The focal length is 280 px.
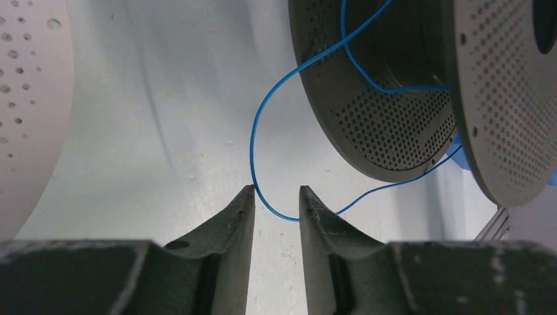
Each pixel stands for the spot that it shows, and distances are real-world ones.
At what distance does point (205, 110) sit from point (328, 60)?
0.298 feet

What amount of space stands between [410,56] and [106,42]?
0.543 feet

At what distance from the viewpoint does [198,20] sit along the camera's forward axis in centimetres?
18.4

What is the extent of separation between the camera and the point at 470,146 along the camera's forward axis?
0.295 feet

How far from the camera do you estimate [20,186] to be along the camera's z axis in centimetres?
8.3

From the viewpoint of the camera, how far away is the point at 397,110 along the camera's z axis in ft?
0.559

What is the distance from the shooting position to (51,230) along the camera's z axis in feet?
0.456

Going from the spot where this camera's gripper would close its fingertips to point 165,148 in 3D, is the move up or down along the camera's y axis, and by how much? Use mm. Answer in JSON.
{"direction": "up", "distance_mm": 25}

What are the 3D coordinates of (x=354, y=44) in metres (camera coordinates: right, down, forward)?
(0.038, -0.058, 0.146)

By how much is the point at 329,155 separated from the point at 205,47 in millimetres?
143

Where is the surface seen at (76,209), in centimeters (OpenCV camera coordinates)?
(-10.6, 2.7, 14.5)

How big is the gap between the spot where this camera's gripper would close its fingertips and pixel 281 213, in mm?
86

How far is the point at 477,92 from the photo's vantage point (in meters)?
0.088

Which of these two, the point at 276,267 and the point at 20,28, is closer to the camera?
the point at 20,28

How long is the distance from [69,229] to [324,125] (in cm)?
14.0

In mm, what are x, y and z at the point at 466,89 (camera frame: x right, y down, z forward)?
(55, -20, 83)

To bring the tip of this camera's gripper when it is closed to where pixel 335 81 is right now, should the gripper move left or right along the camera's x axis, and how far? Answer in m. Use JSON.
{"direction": "right", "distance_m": 0.029}

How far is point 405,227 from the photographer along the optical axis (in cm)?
35.9

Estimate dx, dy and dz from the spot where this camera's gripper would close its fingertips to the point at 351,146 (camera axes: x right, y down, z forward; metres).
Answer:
(0.039, -0.025, 0.000)

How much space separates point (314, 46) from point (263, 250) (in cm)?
15.6

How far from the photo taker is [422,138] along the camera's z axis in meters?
0.188

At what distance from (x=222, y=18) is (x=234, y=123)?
0.072 m

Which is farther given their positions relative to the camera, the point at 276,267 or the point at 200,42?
the point at 276,267

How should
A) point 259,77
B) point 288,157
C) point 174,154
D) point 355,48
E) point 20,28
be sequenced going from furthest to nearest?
1. point 288,157
2. point 259,77
3. point 174,154
4. point 355,48
5. point 20,28

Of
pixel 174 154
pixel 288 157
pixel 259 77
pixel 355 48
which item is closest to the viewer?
pixel 355 48

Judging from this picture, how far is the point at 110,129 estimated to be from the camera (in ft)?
0.504

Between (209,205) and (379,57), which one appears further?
(209,205)
